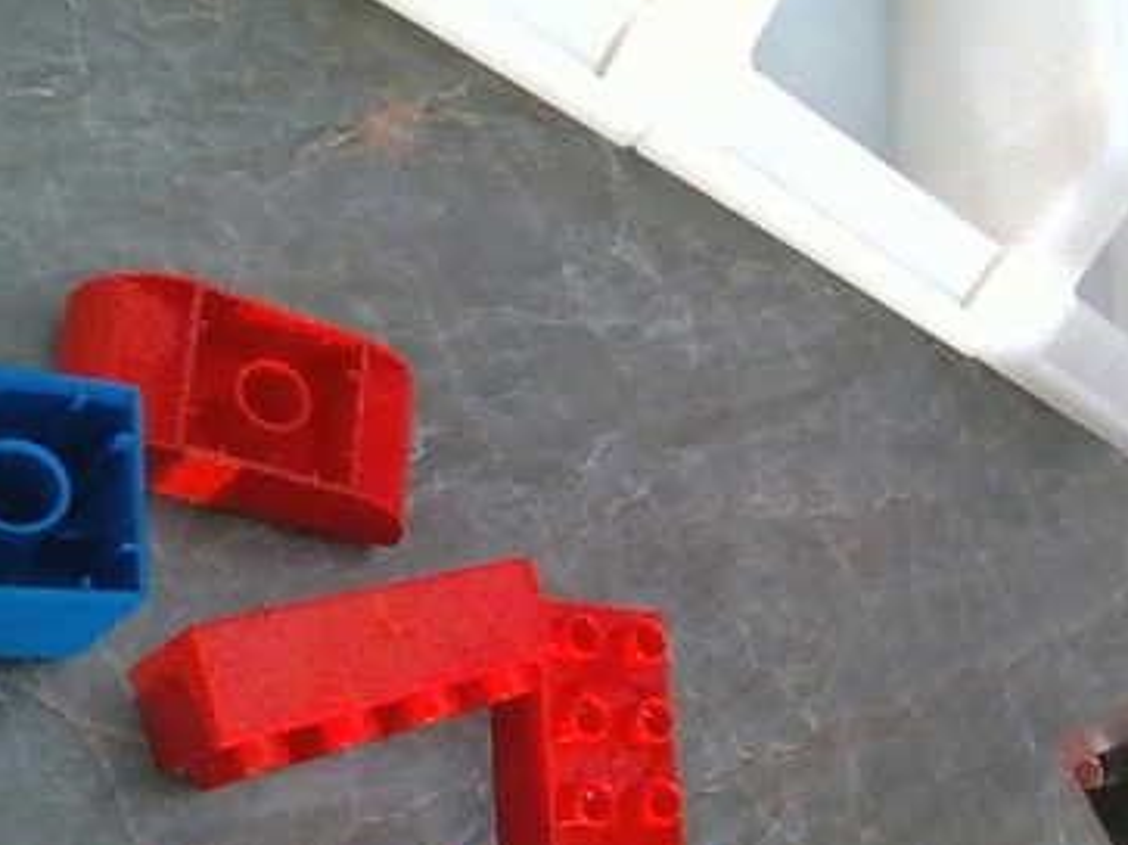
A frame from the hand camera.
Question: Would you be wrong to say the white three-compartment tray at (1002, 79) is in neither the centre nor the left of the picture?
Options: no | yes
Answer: no

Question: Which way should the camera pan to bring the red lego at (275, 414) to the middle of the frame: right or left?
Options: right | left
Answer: left

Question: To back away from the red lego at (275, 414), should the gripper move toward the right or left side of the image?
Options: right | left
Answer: right

